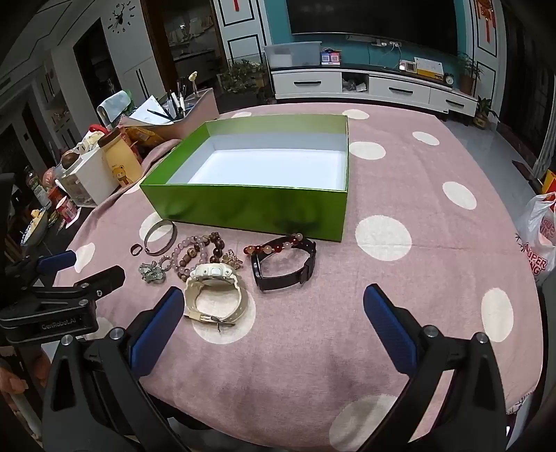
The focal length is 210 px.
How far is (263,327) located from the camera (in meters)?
0.19

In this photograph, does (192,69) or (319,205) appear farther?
(192,69)

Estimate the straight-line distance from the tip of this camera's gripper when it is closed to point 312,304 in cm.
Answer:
8.6

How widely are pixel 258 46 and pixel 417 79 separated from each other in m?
1.51

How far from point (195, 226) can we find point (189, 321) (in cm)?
13.8

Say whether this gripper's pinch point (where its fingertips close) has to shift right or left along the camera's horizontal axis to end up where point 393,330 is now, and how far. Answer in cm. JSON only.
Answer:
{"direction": "right", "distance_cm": 4.7}

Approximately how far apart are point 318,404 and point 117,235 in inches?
15.39

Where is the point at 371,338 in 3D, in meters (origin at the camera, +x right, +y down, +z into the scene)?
(0.089, 0.103, 0.162)

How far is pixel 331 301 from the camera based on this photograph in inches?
7.67

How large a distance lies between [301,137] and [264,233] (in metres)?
0.20

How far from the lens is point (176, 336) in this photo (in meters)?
0.19

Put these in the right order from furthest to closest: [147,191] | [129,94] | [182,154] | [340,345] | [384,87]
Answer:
[384,87], [129,94], [182,154], [147,191], [340,345]

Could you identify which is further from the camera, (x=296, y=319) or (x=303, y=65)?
(x=303, y=65)

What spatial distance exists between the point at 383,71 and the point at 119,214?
2.01 meters

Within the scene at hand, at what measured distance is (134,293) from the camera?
9.00 inches

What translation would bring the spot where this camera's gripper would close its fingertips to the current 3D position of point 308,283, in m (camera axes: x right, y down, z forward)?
(0.033, 0.022, 0.083)

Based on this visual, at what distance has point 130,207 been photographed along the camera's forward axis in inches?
14.07

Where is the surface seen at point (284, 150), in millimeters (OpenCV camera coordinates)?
(17, -143, 386)

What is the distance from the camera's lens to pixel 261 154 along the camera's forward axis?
1.267 feet

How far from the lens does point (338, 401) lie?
0.427ft

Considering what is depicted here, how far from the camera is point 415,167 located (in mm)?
310

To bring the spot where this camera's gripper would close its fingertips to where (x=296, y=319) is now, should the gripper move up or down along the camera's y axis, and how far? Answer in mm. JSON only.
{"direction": "down", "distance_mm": 51}

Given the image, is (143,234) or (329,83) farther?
(329,83)

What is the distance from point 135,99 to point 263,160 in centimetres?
307.2

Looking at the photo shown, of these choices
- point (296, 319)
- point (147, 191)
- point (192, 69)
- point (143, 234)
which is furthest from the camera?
point (192, 69)

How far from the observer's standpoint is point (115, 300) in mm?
222

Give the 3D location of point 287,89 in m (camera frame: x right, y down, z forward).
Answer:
(0.108, -1.202, 1.604)
